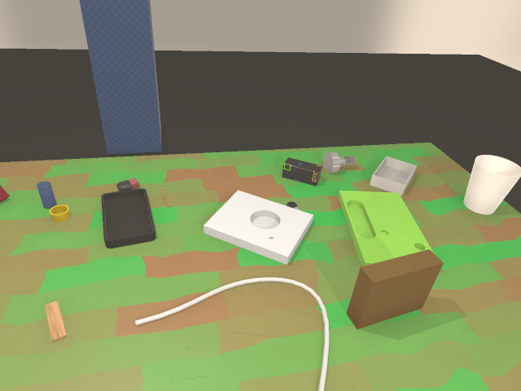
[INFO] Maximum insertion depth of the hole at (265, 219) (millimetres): 14 mm
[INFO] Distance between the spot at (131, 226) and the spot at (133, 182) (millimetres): 130 mm
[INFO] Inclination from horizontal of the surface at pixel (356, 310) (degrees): 90°
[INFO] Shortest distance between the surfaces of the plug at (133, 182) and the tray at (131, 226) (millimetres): 14 mm
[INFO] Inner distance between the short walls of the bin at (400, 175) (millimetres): 103 mm
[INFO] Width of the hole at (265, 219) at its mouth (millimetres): 55 mm
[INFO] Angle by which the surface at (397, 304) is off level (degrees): 90°
